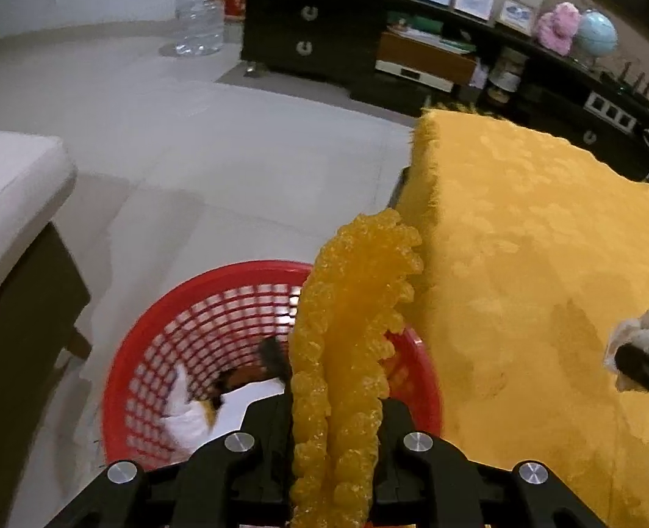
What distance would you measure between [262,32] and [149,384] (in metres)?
1.319

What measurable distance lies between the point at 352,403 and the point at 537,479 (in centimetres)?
4.3

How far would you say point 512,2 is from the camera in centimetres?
96.1

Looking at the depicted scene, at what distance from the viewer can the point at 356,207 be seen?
93.9 centimetres

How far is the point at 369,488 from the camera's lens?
0.212ft

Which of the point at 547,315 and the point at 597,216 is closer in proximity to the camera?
the point at 547,315

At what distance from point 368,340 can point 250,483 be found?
4.1 cm

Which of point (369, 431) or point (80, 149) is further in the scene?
point (80, 149)

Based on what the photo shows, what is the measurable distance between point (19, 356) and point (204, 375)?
0.280 metres

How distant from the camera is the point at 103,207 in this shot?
0.821 m

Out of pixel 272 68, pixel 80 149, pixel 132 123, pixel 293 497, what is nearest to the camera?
pixel 293 497

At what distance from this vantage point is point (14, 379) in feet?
1.111

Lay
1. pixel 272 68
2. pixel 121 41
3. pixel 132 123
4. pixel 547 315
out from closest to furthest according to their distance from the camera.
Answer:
pixel 547 315, pixel 132 123, pixel 272 68, pixel 121 41

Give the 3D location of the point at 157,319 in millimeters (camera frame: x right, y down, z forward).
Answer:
(-114, 37, 237)

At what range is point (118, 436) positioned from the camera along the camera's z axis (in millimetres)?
183

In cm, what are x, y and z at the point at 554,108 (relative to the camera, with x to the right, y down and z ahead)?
(81.2, -56.1, 107.6)

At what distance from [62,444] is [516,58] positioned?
5.791ft

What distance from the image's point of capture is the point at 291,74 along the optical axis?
1396mm

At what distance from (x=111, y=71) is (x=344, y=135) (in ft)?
3.711

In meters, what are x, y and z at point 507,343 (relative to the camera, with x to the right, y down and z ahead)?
(0.147, 0.063, 0.273)

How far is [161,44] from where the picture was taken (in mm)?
1537

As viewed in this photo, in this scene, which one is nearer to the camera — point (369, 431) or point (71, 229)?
point (369, 431)

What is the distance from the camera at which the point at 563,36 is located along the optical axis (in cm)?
94.8
